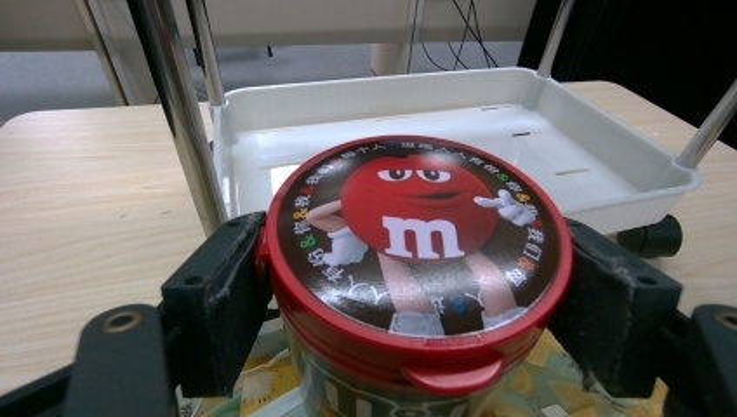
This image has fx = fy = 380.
- Would a 4.5 cm slot accommodate the red lid widthwise?
- Nope
